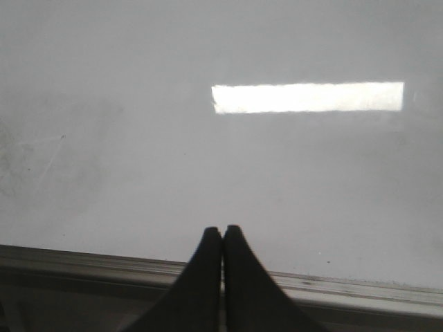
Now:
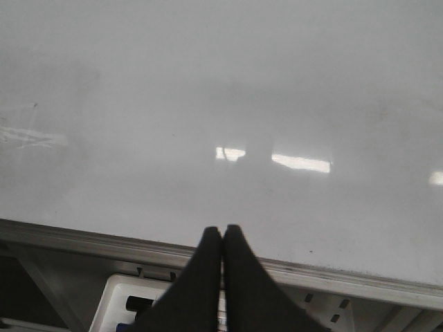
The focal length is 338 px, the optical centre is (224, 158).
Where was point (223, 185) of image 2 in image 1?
[233, 196]
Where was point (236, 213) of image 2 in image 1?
[246, 224]
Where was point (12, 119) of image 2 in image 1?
[39, 150]
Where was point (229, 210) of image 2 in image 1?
[239, 222]
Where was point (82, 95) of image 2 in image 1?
[105, 126]
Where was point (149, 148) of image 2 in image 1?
[161, 167]
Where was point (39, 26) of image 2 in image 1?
[77, 76]
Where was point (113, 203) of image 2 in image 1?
[123, 222]
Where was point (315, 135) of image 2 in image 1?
[317, 145]
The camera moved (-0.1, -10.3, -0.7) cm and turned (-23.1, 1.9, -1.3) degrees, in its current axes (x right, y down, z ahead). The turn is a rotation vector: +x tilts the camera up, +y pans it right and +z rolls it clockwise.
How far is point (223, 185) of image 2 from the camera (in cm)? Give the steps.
In image 1: (233, 196)
Lens distortion: small
With the camera's turn undone = (233, 196) rotated by (23.1, -1.9, 1.3) degrees = (222, 57)
Parallax in y = 57 - 185 = -128 px
Pixels from centre = 57 - 158 = -101 px
Depth = (focal length * move down - pixels from centre * move ahead) / parallax = (338 * (-10.3) - (-101) * (-0.7)) / (-128) = (-3481.4 - 70.7) / (-128) = -3552.1 / (-128) = 27.8 cm
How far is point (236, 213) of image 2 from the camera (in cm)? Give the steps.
In image 1: (246, 224)
Lens distortion: small
With the camera's turn undone = (246, 224) rotated by (23.1, -1.9, 1.3) degrees = (235, 86)
Parallax in y = 86 - 213 = -127 px
Pixels from centre = 86 - 158 = -72 px
Depth = (focal length * move down - pixels from centre * move ahead) / parallax = (338 * (-10.3) - (-72) * (-0.7)) / (-127) = (-3481.4 - 50.4) / (-127) = -3531.8 / (-127) = 27.8 cm
